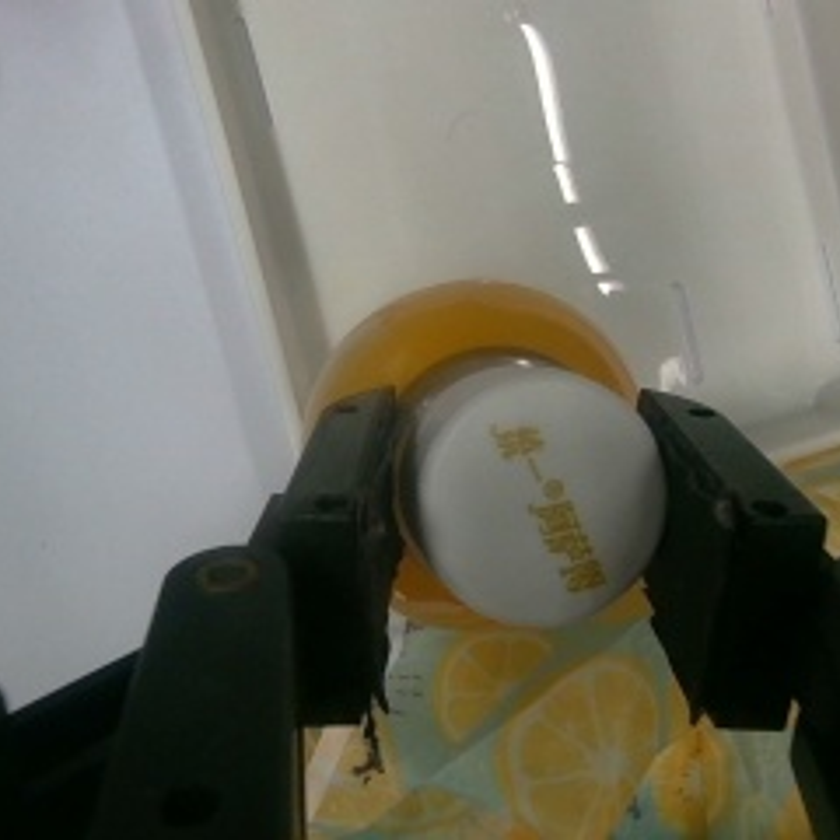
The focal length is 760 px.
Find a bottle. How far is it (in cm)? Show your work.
Location: (530, 498)
Endpoints: (398, 514), (630, 406)
Size in the image = sqrt((630 - 398)^2 + (514 - 406)^2) = 256 px
True size: about 3.1 cm
Depth = focal length * true size / size in the image = 760 * 3.1 / 256 = 9.2 cm
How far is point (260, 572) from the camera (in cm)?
7.1
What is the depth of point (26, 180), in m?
0.232
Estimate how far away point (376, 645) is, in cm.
8.1
